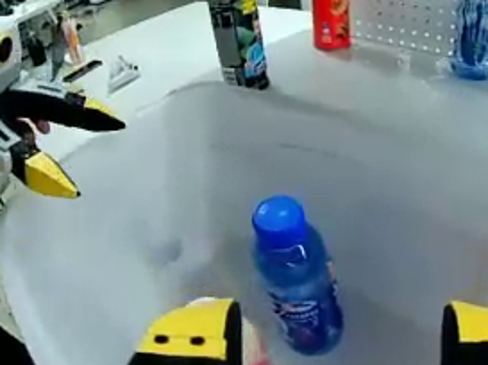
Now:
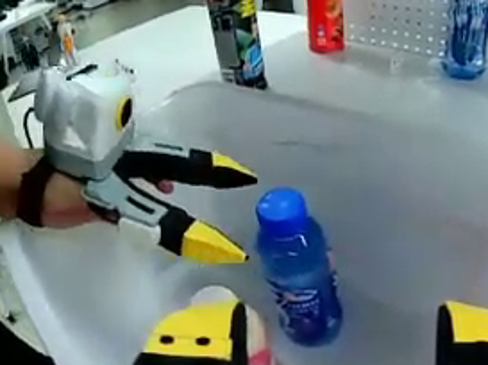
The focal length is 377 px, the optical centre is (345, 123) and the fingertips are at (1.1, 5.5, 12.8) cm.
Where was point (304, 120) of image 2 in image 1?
[306, 123]
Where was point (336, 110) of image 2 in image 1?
[340, 112]
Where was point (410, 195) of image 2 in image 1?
[415, 204]
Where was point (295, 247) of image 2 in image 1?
[294, 258]
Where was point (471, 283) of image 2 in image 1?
[479, 292]
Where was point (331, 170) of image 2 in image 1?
[333, 176]
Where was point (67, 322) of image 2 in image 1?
[53, 325]
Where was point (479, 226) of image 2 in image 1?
out of view
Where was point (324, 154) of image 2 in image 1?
[326, 159]
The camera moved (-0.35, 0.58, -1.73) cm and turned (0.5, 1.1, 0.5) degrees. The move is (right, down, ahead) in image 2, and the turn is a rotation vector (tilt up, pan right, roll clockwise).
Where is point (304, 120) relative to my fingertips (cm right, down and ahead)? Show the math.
Match in image 1: (306, 123)
Lens distortion: small
With the camera's turn undone = (306, 123) rotated by (-0.5, -1.1, -0.5) degrees = (299, 127)
Shift in y = 127 − 120 = 7 px, too small to triangulate
Depth by eye ≈ 36.8 cm
Right of the camera = (x − centre x) × depth / focal length = (304 − 345) × 36.8 / 377 = -4.0 cm
Down from the camera = (y − centre y) × depth / focal length = (120 − 123) × 36.8 / 377 = -0.3 cm
From the fingertips = (right, down, depth) − fingertips = (-4.0, -0.3, 36.8) − (1.1, 5.5, 12.8) = (-5.1, -5.8, 24.0) cm
Would the fingertips close on that exact spot? no
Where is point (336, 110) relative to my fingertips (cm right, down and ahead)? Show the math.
Match in image 1: (340, 112)
Lens distortion: small
With the camera's turn undone = (340, 112) rotated by (-0.5, -1.1, -0.5) degrees = (333, 115)
Shift in y = 115 − 110 = 5 px, too small to triangulate
Depth by eye ≈ 36.1 cm
Right of the camera = (x − centre x) × depth / focal length = (336 − 345) × 36.1 / 377 = -0.9 cm
Down from the camera = (y − centre y) × depth / focal length = (110 − 123) × 36.1 / 377 = -1.2 cm
From the fingertips = (right, down, depth) − fingertips = (-0.9, -1.2, 36.1) − (1.1, 5.5, 12.8) = (-2.0, -6.7, 23.3) cm
Would the fingertips close on that exact spot? no
